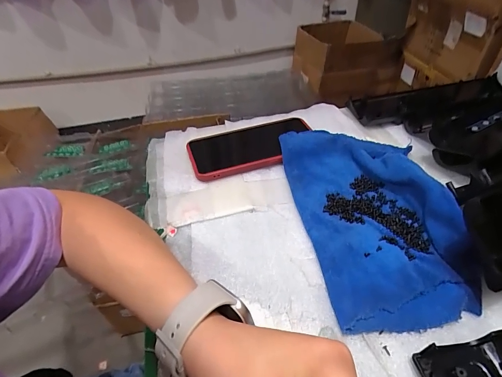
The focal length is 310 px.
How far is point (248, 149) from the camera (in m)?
0.396
